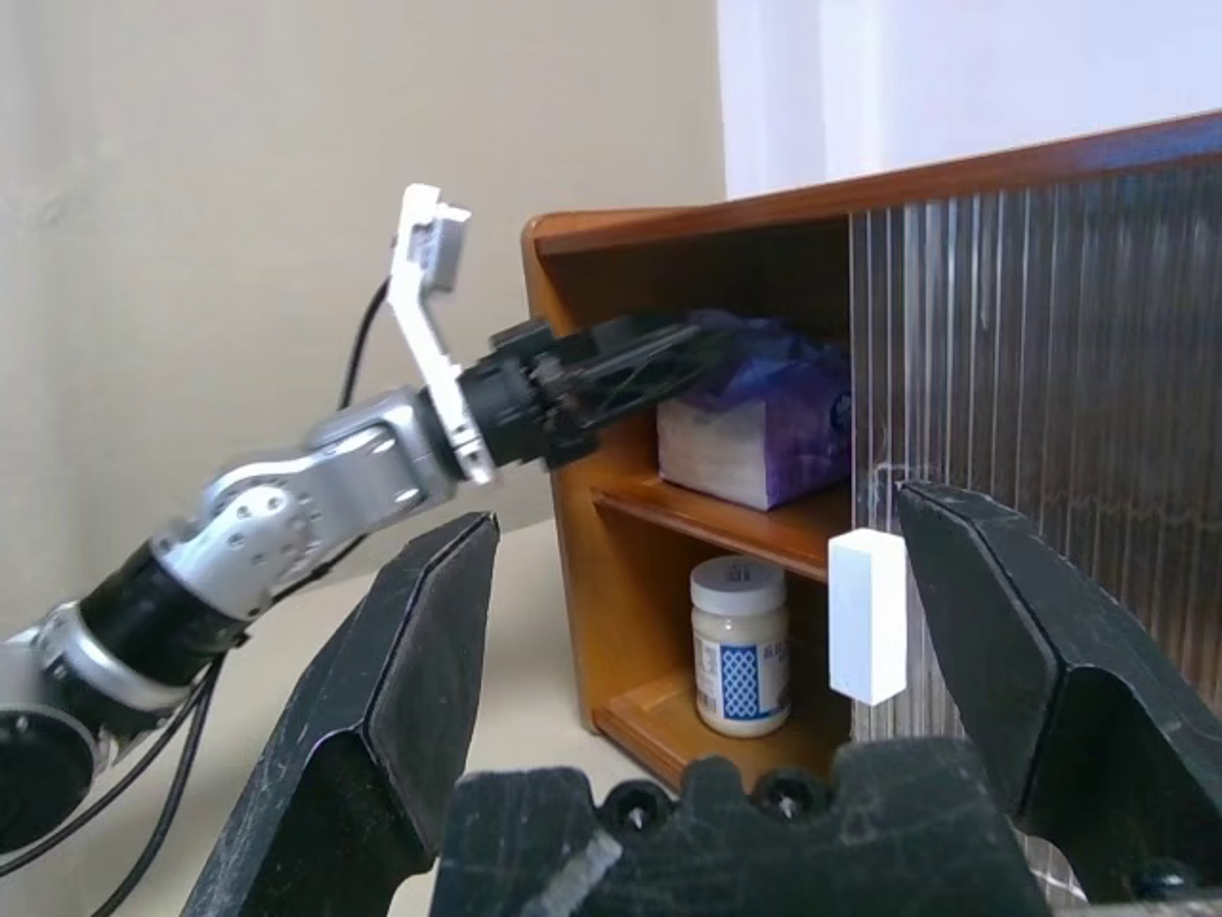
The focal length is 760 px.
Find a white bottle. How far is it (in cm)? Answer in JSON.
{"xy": [739, 616], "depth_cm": 39.9}
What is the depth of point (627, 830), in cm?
6.0
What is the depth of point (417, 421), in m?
0.300
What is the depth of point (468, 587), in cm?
9.9
